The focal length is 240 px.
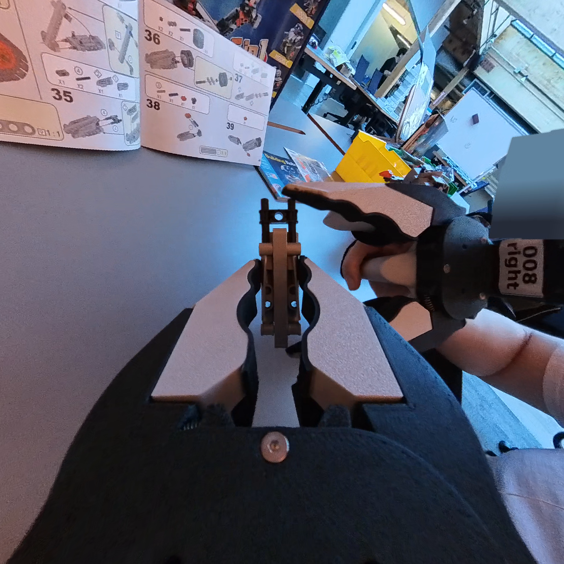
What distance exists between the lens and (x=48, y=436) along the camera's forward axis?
0.384 feet

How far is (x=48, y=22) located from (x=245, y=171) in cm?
22.7

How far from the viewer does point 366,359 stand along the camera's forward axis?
0.241 ft

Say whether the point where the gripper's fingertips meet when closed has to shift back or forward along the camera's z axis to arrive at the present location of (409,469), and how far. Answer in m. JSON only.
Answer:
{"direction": "back", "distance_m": 0.106}

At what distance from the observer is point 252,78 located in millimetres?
310

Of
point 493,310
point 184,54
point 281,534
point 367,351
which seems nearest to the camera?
point 281,534

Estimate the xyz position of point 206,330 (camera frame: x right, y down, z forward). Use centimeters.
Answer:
(-2.7, 1.7, 8.4)

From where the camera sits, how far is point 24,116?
0.18 metres

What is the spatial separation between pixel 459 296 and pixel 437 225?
52 mm

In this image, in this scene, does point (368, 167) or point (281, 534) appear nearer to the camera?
point (281, 534)

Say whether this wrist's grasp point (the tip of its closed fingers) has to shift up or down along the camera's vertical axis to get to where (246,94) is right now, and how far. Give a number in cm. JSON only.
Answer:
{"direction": "up", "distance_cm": 23.4}

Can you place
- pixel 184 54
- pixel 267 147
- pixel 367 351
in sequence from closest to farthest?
pixel 367 351, pixel 184 54, pixel 267 147

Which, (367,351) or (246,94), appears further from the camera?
(246,94)

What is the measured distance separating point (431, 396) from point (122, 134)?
31.0 cm

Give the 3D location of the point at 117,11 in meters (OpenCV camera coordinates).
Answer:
(-0.131, -0.215, 0.188)

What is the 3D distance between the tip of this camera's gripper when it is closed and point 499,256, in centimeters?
15.9

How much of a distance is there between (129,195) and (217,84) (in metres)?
0.17

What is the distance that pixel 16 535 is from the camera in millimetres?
98

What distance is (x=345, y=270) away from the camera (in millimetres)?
224

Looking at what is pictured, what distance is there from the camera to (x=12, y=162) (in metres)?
0.18

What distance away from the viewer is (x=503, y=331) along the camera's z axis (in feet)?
1.02

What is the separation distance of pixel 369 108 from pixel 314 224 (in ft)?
16.55

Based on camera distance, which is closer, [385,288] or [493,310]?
[385,288]

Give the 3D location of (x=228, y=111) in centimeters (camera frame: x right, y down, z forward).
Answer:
(-7.0, -22.1, 30.6)

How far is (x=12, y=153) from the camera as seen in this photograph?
0.18 metres

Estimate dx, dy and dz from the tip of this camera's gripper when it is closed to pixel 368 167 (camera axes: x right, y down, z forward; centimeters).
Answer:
(20.8, -25.9, 41.2)

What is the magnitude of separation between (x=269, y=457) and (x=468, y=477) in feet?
0.14
